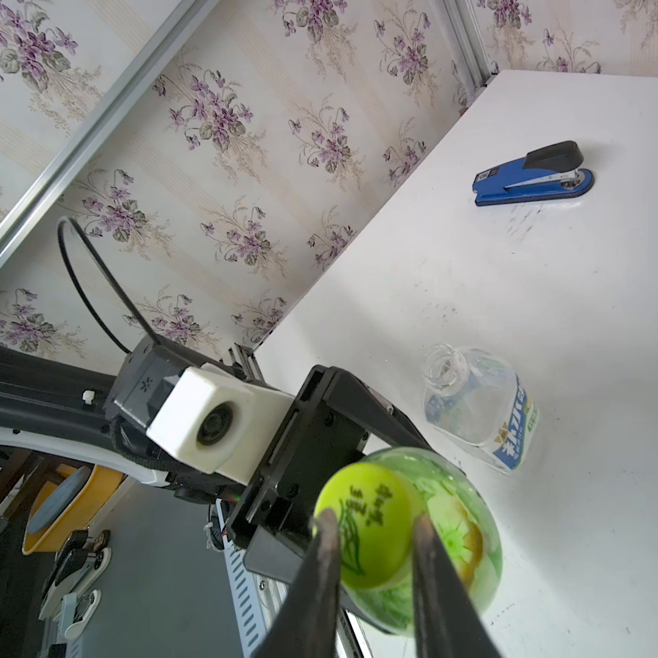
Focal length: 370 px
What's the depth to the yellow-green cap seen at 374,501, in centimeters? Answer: 9.4
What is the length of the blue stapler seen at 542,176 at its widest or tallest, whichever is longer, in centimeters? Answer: 13.6
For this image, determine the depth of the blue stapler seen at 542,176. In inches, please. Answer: 19.1
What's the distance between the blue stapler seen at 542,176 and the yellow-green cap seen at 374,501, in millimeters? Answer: 505
